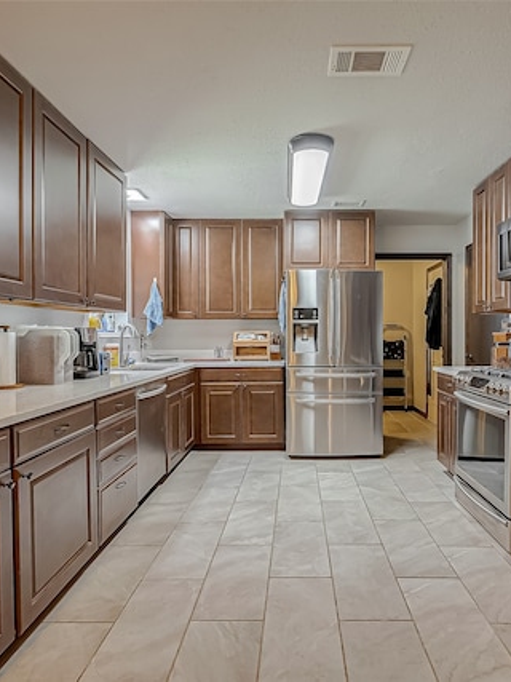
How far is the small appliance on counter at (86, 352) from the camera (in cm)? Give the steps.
Opposite edges: (87, 327), (87, 377)
True span ≈ 34.3 cm
Apparent span = 377 - 327 = 50 px
Focal length ≈ 470 px
Distance = focal length * true span / apparent span = 470 * 34.3 / 50 = 322.4 cm
